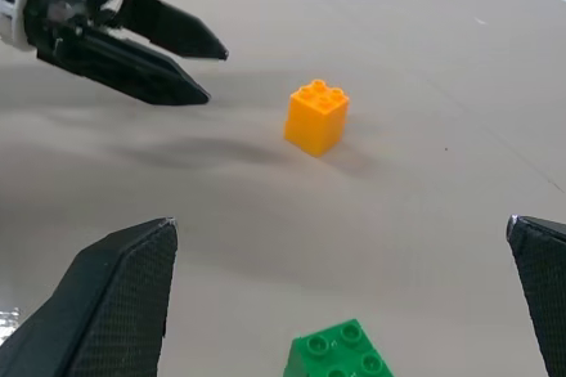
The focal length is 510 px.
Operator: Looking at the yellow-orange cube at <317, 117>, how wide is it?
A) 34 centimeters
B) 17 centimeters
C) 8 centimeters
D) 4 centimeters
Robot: D
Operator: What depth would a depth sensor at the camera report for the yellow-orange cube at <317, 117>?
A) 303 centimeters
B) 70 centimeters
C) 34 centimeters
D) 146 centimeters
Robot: C
